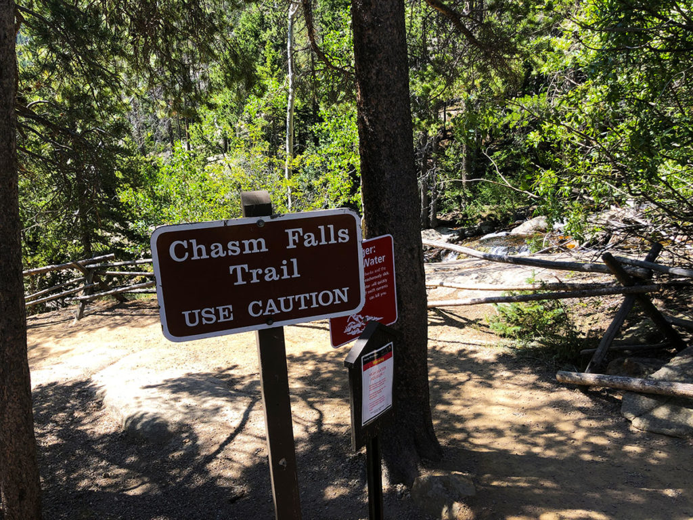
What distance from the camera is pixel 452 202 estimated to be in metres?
24.4

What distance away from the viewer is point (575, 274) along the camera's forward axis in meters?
8.12

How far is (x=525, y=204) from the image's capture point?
747 inches

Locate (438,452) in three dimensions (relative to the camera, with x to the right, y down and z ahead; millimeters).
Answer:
(727, 1527, 4105)

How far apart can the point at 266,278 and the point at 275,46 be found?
2784 cm

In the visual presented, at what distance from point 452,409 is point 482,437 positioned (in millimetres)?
669

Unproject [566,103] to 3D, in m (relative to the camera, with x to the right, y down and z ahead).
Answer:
(2.56, -1.82, 6.02)

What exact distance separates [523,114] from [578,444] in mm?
3609

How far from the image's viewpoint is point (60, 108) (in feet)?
21.1

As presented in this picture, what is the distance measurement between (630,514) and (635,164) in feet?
10.9

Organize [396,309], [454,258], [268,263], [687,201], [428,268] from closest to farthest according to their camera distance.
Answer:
[268,263], [396,309], [687,201], [428,268], [454,258]

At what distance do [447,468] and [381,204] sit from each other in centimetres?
212

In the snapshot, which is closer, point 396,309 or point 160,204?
point 396,309

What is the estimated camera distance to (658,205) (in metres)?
5.49

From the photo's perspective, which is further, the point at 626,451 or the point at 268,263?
the point at 626,451

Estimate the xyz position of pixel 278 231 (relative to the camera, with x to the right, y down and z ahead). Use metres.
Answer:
(-0.28, -0.12, 2.11)

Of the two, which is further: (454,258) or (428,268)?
(454,258)

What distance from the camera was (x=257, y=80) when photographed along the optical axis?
732 centimetres

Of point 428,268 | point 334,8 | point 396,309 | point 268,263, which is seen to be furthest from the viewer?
point 334,8

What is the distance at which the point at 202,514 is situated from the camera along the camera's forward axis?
3943mm

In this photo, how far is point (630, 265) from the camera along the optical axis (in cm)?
573

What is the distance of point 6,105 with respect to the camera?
347 centimetres

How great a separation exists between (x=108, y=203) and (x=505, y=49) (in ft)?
33.4
